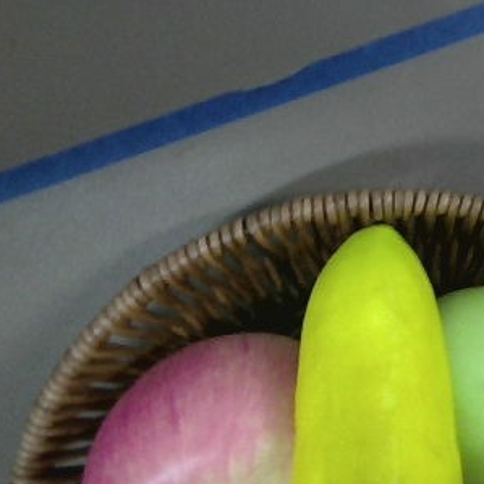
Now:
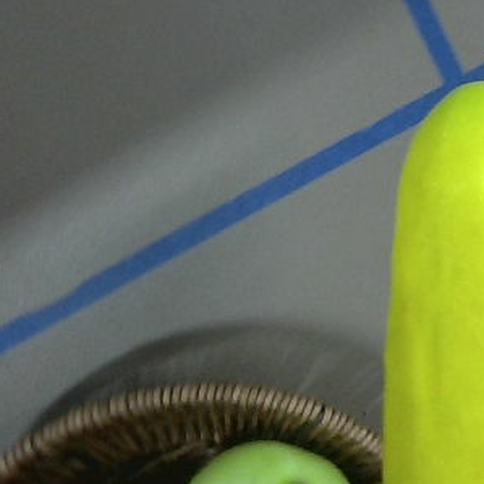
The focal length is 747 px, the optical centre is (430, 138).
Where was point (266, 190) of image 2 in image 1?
out of view
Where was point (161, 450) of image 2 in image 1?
hidden
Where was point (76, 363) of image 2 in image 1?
[285, 162]
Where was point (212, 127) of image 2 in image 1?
out of view
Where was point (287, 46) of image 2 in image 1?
out of view
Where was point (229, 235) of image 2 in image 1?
out of view
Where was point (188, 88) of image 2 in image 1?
out of view
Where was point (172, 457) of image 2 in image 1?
hidden
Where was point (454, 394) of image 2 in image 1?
out of view
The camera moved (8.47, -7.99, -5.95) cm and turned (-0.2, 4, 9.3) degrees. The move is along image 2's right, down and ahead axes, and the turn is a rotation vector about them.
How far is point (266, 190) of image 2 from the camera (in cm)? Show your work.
In image 1: out of view, so can't triangulate
Depth by eye ~ 32.7 cm
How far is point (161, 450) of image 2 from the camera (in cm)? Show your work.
In image 1: hidden, so can't triangulate
Depth by eye ~ 31.9 cm
